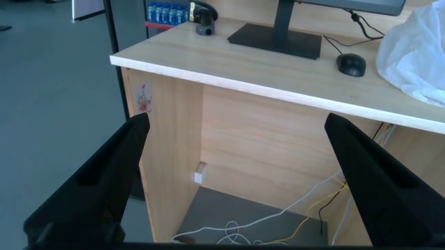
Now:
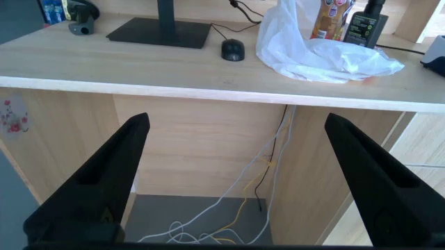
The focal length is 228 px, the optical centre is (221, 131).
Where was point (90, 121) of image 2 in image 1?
[185, 111]
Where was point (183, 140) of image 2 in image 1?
[258, 145]
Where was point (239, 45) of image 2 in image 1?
[360, 60]
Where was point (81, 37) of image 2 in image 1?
[204, 37]
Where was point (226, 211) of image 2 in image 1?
[284, 224]
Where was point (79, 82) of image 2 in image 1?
[217, 77]
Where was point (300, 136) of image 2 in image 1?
hidden
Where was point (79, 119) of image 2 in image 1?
[179, 109]
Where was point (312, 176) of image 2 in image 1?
hidden
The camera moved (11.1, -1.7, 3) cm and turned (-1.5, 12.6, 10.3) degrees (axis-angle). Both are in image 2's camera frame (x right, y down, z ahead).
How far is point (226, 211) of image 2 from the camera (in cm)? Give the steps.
Match in image 1: (284, 224)
Lens distortion: small
Without the rotation = (284, 224) rotated by (1.5, -12.6, -10.3) degrees = (246, 206)
Parallax in x = 246 − 226 = 20 px
Pixels from centre = 246 − 221 = 25 px
Depth = (focal length × move right − pixels from centre × move ahead) / parallax = (228 × 11.1 − 25 × 3) / 20 = (2530.8 − 75) / 20 = 2455.8 / 20 = 122.8 cm
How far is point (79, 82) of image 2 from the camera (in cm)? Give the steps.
Match in image 1: (217, 77)
Lens distortion: small
Without the rotation = (217, 77) rotated by (1.5, -12.6, -10.3) degrees = (155, 75)
Parallax in x = 155 − 79 = 76 px
Pixels from centre = 155 − 221 = -66 px
Depth = (focal length × move right − pixels from centre × move ahead) / parallax = (228 × 11.1 − (-66) × 3) / 76 = (2530.8 − (-198)) / 76 = 2728.8 / 76 = 35.9 cm
